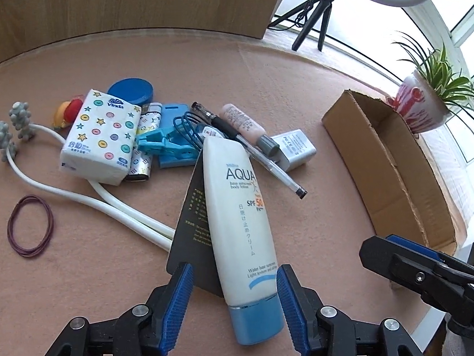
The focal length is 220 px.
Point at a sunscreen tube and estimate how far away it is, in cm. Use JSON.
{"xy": [243, 245], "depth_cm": 13.4}
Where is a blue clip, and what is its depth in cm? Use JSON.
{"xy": [159, 141], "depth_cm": 16.9}
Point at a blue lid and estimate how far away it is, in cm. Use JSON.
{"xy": [257, 322], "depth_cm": 12.7}
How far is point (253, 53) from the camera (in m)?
0.316
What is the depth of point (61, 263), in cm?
12.4
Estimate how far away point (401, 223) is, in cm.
19.7
